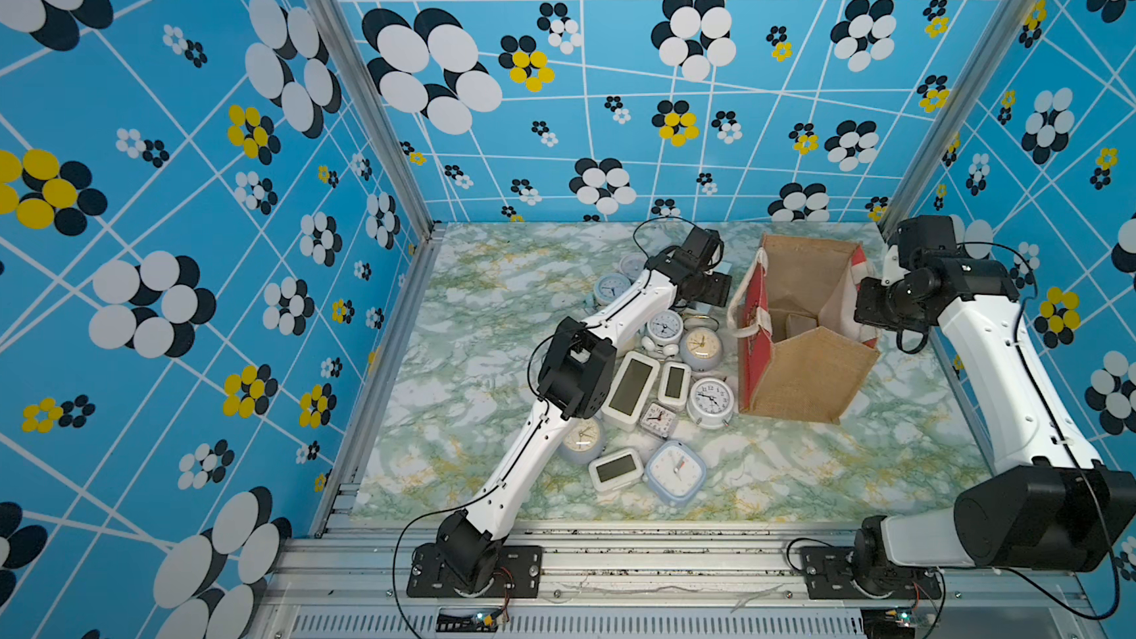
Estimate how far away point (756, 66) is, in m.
0.952
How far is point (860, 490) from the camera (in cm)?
82.9
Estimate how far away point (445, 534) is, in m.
0.666
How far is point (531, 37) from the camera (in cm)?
91.0
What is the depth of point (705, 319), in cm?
100.6
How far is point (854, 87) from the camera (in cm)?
97.8
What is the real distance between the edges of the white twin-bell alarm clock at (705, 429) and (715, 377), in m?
0.096
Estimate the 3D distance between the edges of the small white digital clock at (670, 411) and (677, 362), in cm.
9.4
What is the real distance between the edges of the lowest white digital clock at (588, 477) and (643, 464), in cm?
9.5
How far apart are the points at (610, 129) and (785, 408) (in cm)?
67.3
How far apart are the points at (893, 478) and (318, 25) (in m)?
1.274
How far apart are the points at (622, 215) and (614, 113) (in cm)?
28.4
